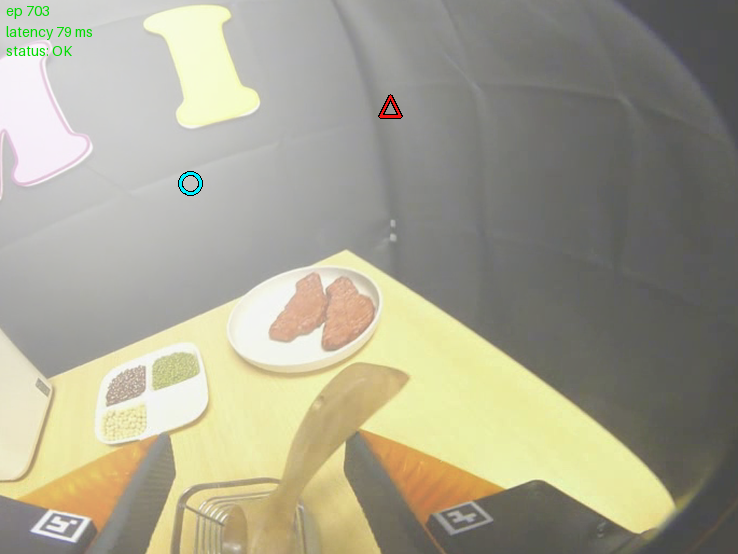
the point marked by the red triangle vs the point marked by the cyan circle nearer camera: point marked by the cyan circle
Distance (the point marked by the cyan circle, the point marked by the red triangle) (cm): 50
